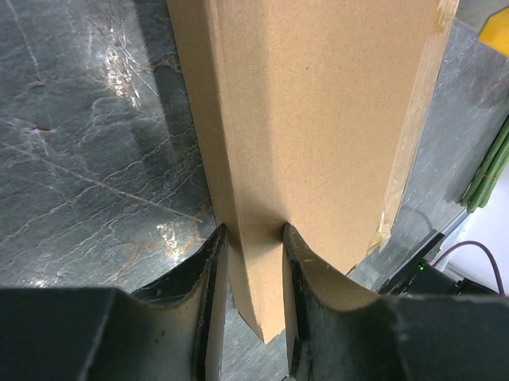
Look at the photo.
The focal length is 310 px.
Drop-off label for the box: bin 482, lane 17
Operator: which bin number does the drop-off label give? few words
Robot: Bin 482
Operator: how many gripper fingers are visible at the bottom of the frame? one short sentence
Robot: Two gripper fingers are visible.
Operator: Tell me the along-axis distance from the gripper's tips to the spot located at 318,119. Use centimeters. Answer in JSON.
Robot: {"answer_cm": 1.9}
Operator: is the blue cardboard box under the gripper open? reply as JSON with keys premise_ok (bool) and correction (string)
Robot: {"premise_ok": false, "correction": "The cardboard box is brown, not blue."}
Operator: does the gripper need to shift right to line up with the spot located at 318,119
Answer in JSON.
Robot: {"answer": true}
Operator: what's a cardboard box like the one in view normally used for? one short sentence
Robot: It's normally used for packing, storing or shipping things.
